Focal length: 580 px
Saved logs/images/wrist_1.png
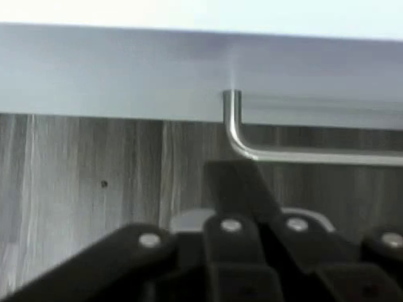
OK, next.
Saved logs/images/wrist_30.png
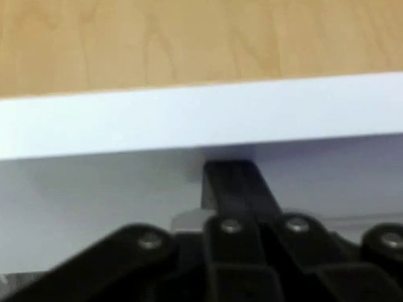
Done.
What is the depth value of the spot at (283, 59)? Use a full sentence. From where the picture was taken, the spot at (283, 59) is about 293 mm away.
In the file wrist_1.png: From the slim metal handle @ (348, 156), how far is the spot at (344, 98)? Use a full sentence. The real-world distance between the slim metal handle @ (348, 156) and the spot at (344, 98) is approximately 26 mm.
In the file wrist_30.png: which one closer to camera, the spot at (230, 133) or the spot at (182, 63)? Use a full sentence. Out of the spot at (230, 133) and the spot at (182, 63), closest to the camera is the spot at (230, 133).
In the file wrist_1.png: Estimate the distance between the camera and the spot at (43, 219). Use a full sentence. From the lens, the spot at (43, 219) is about 912 mm away.
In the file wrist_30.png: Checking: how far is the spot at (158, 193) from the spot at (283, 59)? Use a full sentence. The straight-line distance between the spot at (158, 193) and the spot at (283, 59) is 133 mm.
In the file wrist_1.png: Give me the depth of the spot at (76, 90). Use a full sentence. In camera coordinates, the spot at (76, 90) has a depth of 250 mm.
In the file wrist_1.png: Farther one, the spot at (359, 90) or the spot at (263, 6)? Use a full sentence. In terms of distance to the camera, between the spot at (359, 90) and the spot at (263, 6) the larger belongs to the spot at (359, 90).
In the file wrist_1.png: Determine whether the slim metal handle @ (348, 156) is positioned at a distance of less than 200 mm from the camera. no
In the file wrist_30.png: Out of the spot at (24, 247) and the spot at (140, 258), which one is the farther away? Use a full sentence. Between the spot at (24, 247) and the spot at (140, 258), the one lying at greater depth is the spot at (24, 247).
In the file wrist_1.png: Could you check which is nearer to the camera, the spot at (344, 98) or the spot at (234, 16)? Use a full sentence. Looking at the spot at (344, 98) and the spot at (234, 16), the camera sits closer to the spot at (234, 16).
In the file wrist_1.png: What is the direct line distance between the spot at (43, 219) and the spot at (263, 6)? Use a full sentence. The real-world distance between the spot at (43, 219) and the spot at (263, 6) is approximately 798 mm.
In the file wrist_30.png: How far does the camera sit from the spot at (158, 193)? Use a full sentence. The spot at (158, 193) has a depth from the camera of 185 mm.
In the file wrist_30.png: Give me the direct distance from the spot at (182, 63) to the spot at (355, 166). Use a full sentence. The actual distance between the spot at (182, 63) and the spot at (355, 166) is close to 127 mm.
